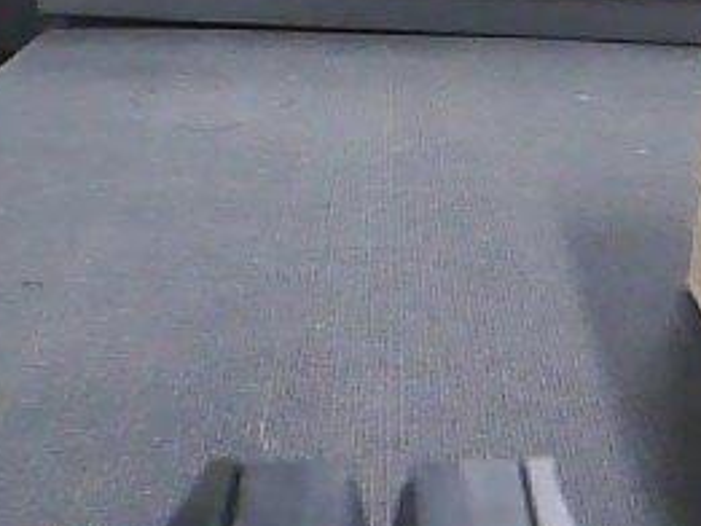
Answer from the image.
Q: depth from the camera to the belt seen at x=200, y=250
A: 23.6 inches
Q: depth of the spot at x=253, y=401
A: 18.6 inches
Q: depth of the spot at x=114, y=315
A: 21.0 inches
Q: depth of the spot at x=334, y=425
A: 18.0 inches
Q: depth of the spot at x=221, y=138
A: 29.9 inches
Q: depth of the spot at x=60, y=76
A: 34.1 inches
